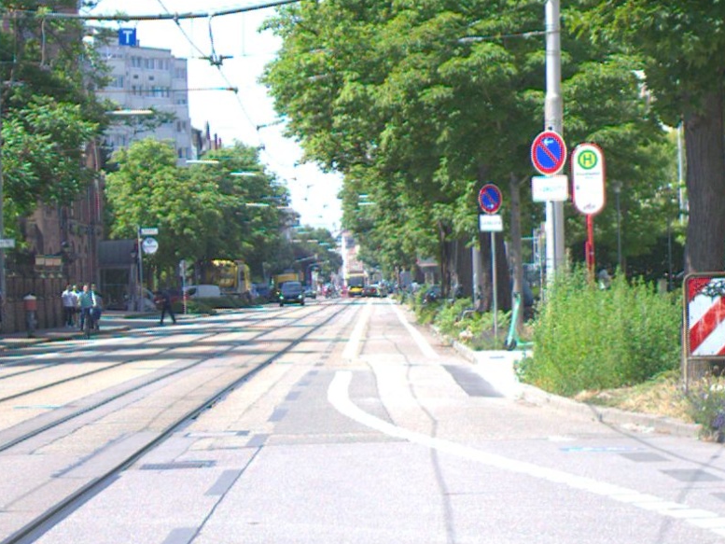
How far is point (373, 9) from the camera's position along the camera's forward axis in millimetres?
72639

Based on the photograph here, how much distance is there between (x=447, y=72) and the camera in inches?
2590

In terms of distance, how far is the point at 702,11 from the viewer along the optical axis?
27662 millimetres

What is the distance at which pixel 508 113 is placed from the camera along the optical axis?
65.2 m

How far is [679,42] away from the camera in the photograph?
27.9m

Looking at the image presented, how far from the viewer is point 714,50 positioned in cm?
2753

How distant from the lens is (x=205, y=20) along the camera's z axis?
5814 centimetres
